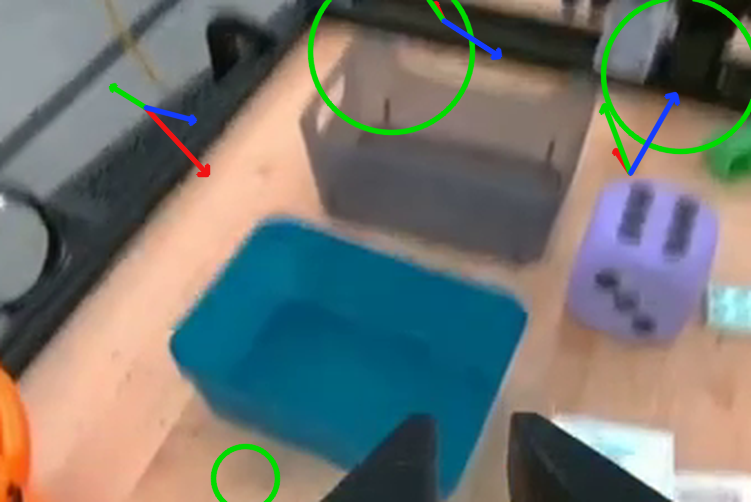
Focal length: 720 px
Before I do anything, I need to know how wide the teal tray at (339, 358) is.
Close to 131 millimeters.
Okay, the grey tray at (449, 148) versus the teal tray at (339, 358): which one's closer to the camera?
That's the teal tray.
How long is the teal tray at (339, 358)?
190 millimeters, roughly.
